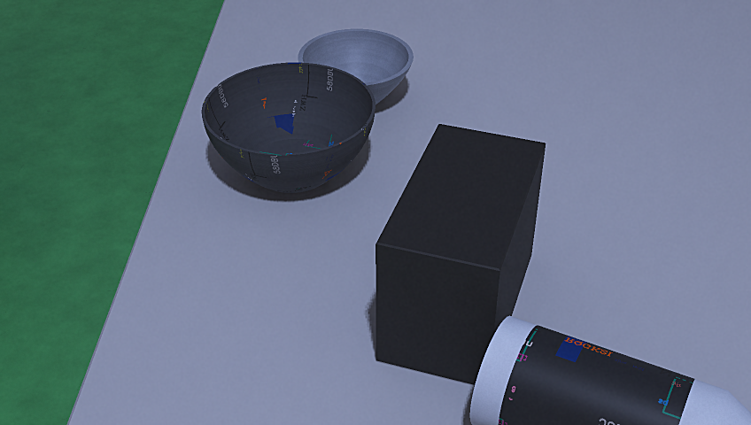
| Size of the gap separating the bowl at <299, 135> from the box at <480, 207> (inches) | 2.4 in |
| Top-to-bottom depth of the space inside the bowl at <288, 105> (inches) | 1.9 in |
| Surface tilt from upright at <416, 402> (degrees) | 90 degrees |
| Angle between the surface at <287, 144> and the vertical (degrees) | 90 degrees |
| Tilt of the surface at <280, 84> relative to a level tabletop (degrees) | 70 degrees |
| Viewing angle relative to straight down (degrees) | 52 degrees |
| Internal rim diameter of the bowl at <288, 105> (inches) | 4.4 in |
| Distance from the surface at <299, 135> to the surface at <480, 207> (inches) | 9.0 in |
